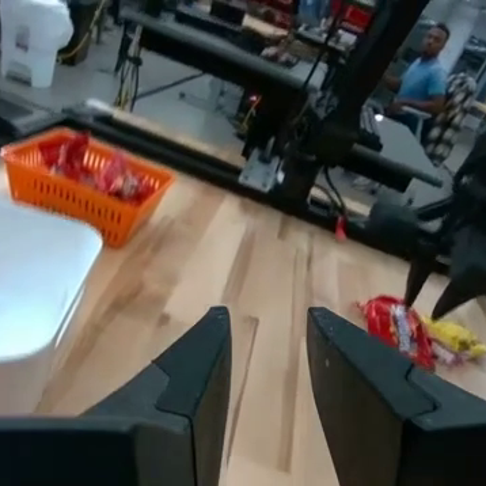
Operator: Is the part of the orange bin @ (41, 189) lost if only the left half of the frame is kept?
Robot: No
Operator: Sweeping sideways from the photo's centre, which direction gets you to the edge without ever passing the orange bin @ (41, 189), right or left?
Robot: Right
